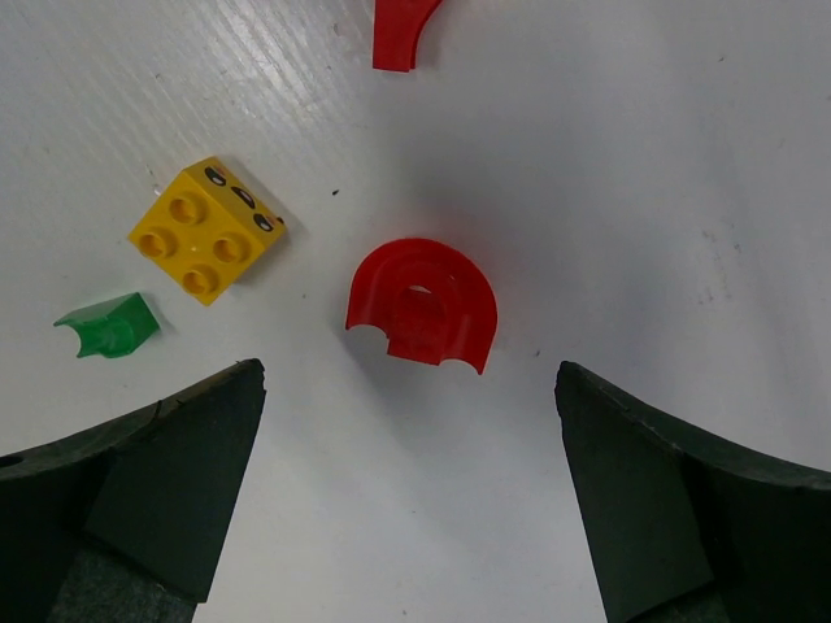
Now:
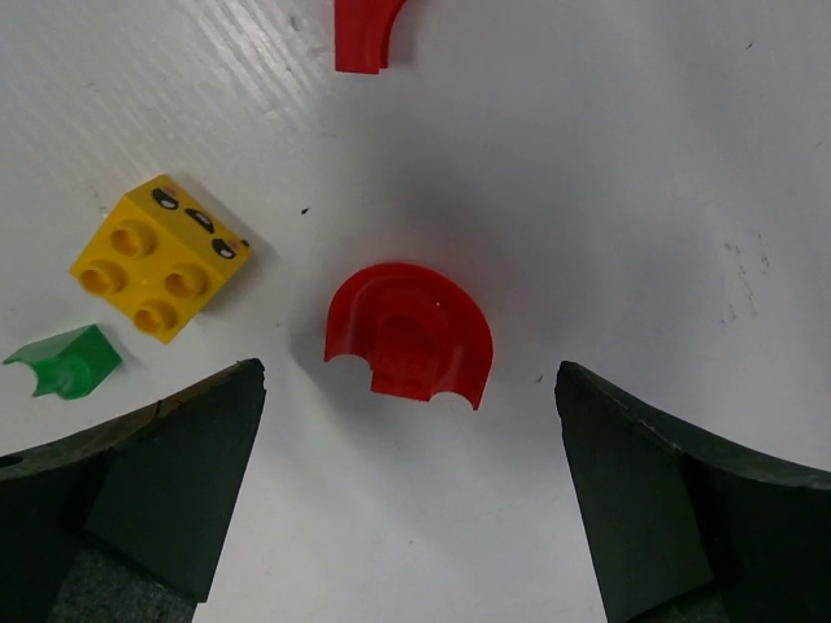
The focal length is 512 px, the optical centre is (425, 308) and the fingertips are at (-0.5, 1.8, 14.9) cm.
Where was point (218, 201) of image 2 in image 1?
[259, 182]
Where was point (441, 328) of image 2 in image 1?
[452, 299]
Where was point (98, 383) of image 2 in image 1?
[139, 343]
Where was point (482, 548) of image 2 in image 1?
[480, 519]
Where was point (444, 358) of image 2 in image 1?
[453, 327]
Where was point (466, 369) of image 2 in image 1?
[473, 337]
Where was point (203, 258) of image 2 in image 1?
[246, 229]
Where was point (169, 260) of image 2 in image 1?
[218, 228]
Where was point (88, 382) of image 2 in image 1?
[132, 342]
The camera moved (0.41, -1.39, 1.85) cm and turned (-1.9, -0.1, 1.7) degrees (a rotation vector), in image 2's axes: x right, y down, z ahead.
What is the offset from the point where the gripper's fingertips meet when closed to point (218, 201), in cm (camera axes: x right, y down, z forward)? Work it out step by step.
Same point in image 1: (259, 182)
Lens distortion: small
Corrected for the turn = (259, 182) rotated by (1.9, 0.1, -1.7) degrees = (255, 169)
Shift in x = 255 − 218 = 37 px
Pixels from centre = 255 − 425 = -170 px
Depth = (focal length × move right − pixels from centre × move ahead) ÷ shift = (512 × 0.41 − (-170) × 1.85) ÷ 37 = (209.92 − (-314.5)) ÷ 37 = 524.42 ÷ 37 = 14.2 cm
Right of the camera = (x − centre x) × depth ÷ focal length = (218 − 425) × 14.2 ÷ 512 = -5.7 cm
Down from the camera = (y − centre y) × depth ÷ focal length = (201 − 308) × 14.2 ÷ 512 = -3.0 cm
Offset = (right, down, depth) − fingertips = (-5.7, -3.0, 14.2) − (-0.5, 1.8, 14.9) = (-5.2, -4.8, -0.7) cm
Would the fingertips close on that exact spot? no
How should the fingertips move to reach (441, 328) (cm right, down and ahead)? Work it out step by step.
Same point in image 1: (452, 299)
Lens distortion: small
Corrected for the turn = (452, 299) rotated by (1.9, 0.1, -1.7) degrees = (452, 281)
Shift in y = 281 − 328 = -47 px
Pixels from centre = 281 − 308 = -27 px
Depth = (focal length × move down − pixels from centre × move ahead) ÷ shift = (512 × (-1.39) − (-27) × 1.85) ÷ (-47) = (-711.68 − (-49.95)) ÷ (-47) = -661.73 ÷ (-47) = 14.1 cm
Right of the camera = (x − centre x) × depth ÷ focal length = (441 − 425) × 14.1 ÷ 512 = 0.4 cm
Down from the camera = (y − centre y) × depth ÷ focal length = (328 − 308) × 14.1 ÷ 512 = 0.6 cm
Offset = (right, down, depth) − fingertips = (0.4, 0.6, 14.1) − (-0.5, 1.8, 14.9) = (0.9, -1.2, -0.8) cm
Would the fingertips close on that exact spot? maybe
